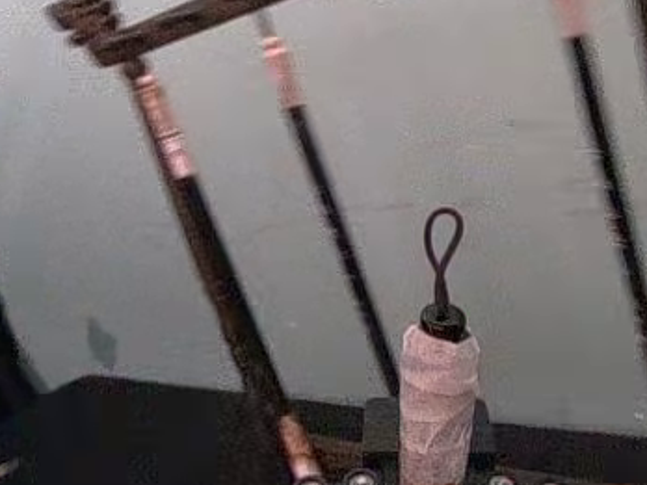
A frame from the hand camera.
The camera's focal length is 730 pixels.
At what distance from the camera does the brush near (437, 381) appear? 123 mm
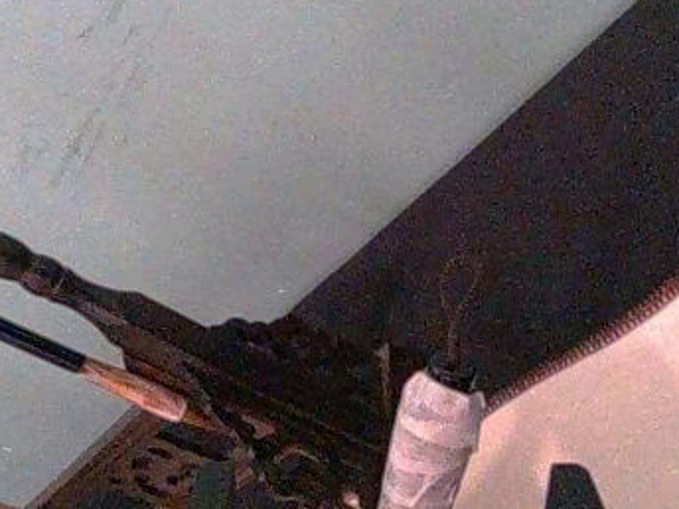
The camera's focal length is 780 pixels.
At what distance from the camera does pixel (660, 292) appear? 245 mm
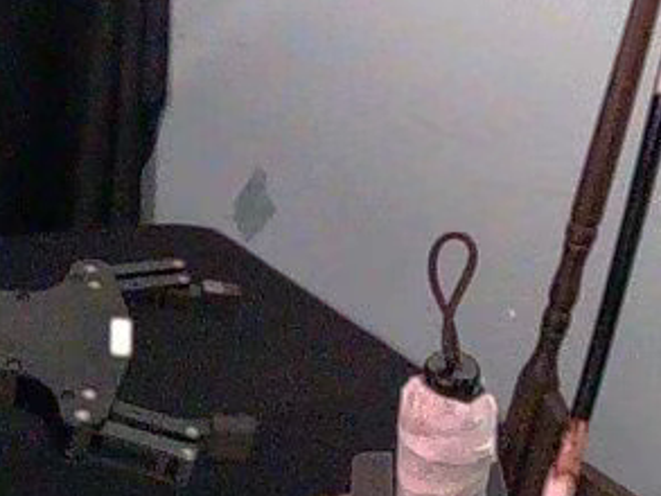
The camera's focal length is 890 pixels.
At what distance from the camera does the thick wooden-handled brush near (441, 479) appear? 124 mm
